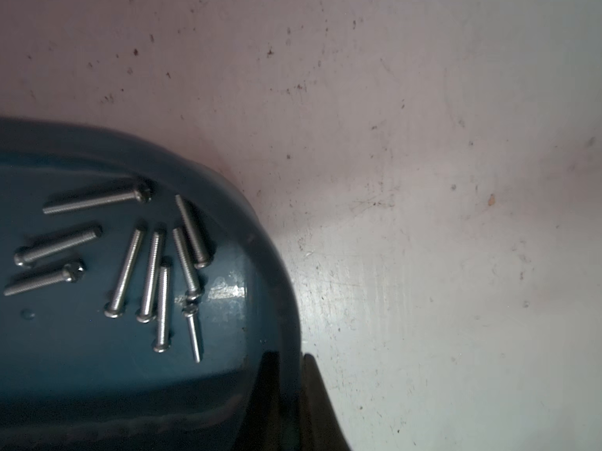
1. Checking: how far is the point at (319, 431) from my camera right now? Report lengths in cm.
Approx. 6.1 cm.
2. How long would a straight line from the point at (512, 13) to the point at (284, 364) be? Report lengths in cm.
Approx. 17.1 cm.
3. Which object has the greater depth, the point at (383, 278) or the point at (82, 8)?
The point at (383, 278).
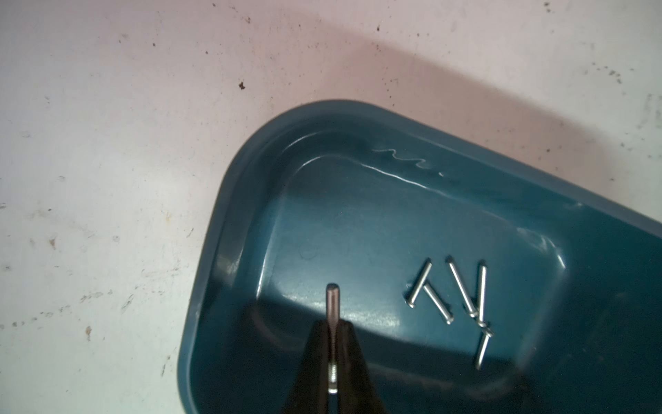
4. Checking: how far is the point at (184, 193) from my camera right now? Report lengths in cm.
Approx. 15.1 cm.
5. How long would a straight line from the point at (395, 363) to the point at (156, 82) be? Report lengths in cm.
Approx. 24.3 cm.
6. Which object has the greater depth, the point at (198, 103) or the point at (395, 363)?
The point at (395, 363).
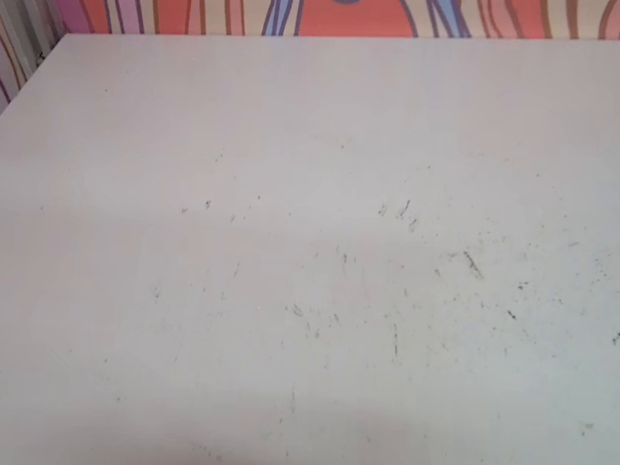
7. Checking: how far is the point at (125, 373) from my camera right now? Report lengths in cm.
Approx. 20.4 cm.
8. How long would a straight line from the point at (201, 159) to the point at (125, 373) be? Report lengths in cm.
Approx. 14.4 cm.
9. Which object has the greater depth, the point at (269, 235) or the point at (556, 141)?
The point at (556, 141).
